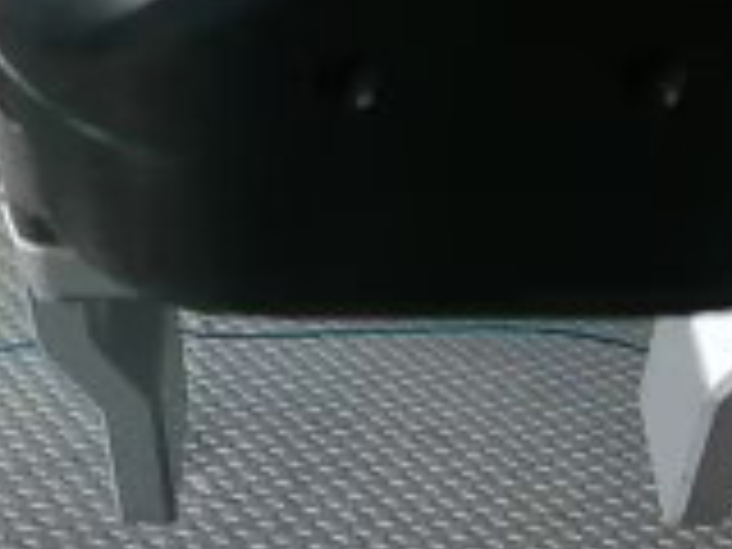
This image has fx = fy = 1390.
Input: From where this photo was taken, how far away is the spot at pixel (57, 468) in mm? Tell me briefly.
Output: About 748mm from the camera.
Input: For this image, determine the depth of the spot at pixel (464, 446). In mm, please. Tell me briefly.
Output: Somewhere near 809mm.
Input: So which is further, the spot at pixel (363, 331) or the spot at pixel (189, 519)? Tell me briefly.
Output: I think the spot at pixel (363, 331).
